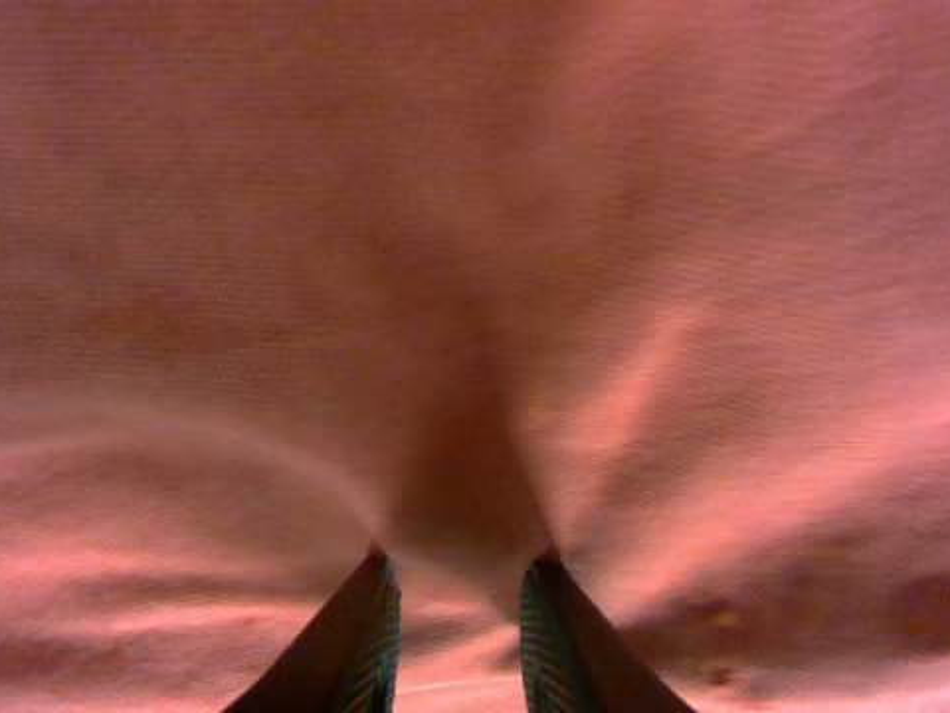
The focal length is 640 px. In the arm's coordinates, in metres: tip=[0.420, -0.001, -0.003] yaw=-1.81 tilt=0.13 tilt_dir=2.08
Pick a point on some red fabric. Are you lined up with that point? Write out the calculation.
Red fabric: at (612, 201)
Where the gripper would land: (458, 588)
Error right in the image ≈ 0.016 m
Error up in the image ≈ 0.058 m
Image right, in the arm's axes = (cos(yaw), sin(yaw)) = (cos(-1.81), sin(-1.81)) = (-0.237, -0.972)
Image up, in the arm's axes = (-sin(yaw), cos(yaw)) = (0.972, -0.237)
Move = error right · image right + error up · image up = 0.016 · (-0.237, -0.972) + 0.058 · (0.972, -0.237) = (0.053, -0.029) m
New position = tip + move = (0.420, -0.001) + (0.053, -0.029) = (0.473, -0.030) m
Length of the move = √(0.053² + (-0.029)²) = 0.060 m
Lined up (within 0.02 m)? 0.060 ≥ 0.02, so no
